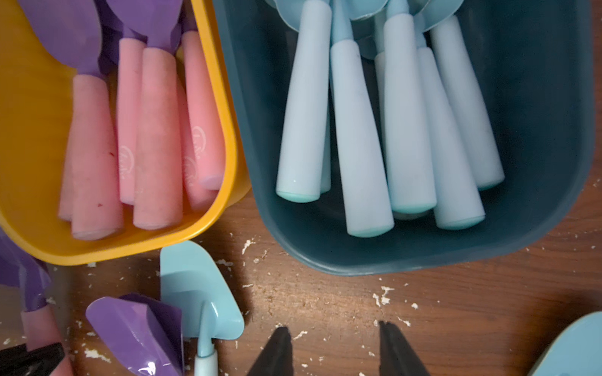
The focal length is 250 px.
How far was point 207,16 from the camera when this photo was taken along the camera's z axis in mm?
151

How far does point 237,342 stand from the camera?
221mm

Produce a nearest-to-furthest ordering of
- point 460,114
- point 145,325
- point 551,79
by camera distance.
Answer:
point 551,79 → point 460,114 → point 145,325

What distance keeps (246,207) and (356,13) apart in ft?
0.51

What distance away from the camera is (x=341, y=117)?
0.508 feet

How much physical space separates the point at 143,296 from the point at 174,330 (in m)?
0.04

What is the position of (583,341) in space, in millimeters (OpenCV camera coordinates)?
(208, 106, 169)

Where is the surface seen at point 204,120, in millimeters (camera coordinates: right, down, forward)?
(-64, -42, 177)

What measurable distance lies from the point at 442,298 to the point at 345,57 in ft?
0.60

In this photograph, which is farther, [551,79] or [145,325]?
[145,325]

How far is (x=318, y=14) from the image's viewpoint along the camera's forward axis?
159mm

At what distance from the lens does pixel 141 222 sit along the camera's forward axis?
6.95 inches

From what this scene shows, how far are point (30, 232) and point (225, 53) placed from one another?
0.18m

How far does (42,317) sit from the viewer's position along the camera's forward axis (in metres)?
0.24

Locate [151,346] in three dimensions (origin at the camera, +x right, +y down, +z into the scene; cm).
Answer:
(-11.8, 11.7, 20.7)

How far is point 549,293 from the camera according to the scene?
18.1 centimetres

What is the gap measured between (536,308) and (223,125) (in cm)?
26.1

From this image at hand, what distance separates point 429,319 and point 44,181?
0.32 metres

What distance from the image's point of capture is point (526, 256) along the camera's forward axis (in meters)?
0.18

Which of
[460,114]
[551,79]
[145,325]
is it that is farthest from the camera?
[145,325]

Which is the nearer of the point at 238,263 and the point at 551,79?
the point at 551,79

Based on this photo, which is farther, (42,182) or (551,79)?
(42,182)

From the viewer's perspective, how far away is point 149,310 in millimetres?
201
